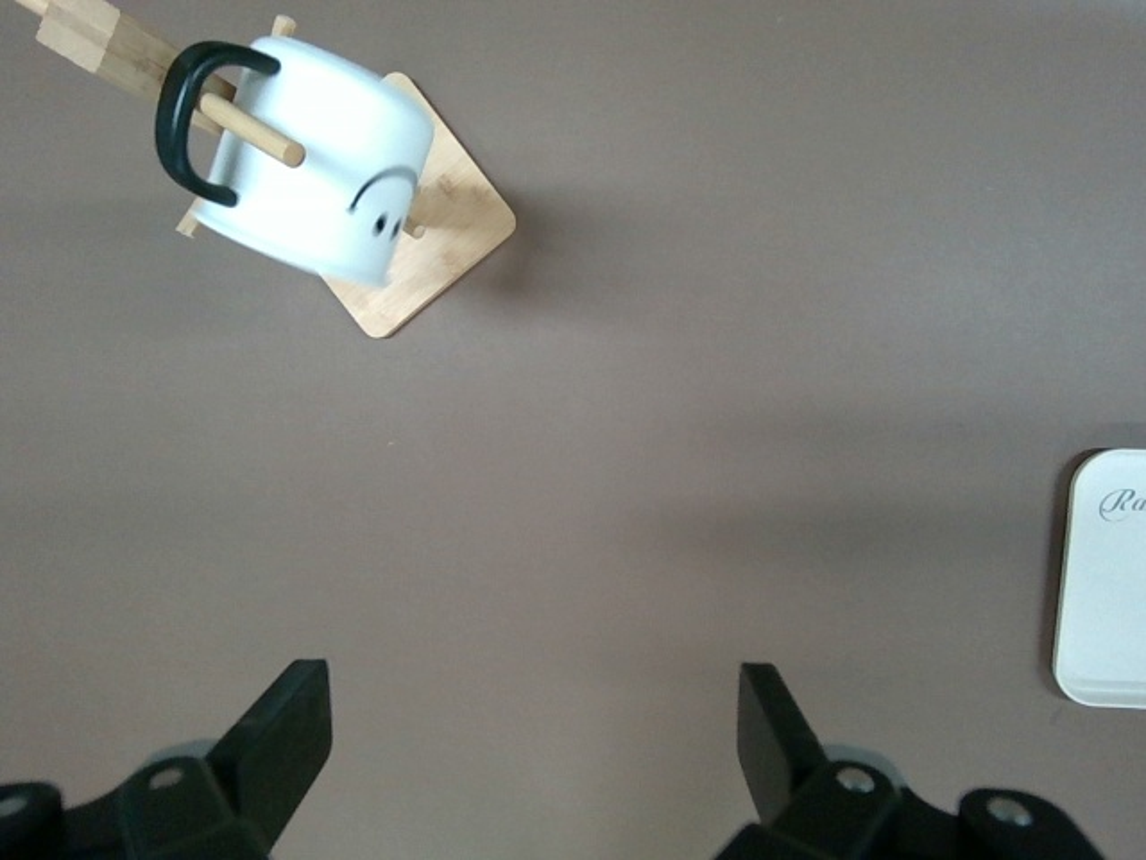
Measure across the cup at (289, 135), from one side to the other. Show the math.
Real size ≈ 8.7 cm
Edge pixels: (253, 247), (319, 48)
Size in the image = sqrt((319 - 253)^2 + (247 - 48)^2) = 210 px
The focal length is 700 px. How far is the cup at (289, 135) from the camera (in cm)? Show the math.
Depth = focal length * real size / size in the image = 700 * 8.7 / 210 = 29.0 cm
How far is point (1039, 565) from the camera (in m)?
0.581
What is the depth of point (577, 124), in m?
0.564
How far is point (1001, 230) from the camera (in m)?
0.551
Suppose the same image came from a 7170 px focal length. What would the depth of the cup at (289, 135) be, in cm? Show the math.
Depth = focal length * real size / size in the image = 7170 * 8.7 / 210 = 297.0 cm
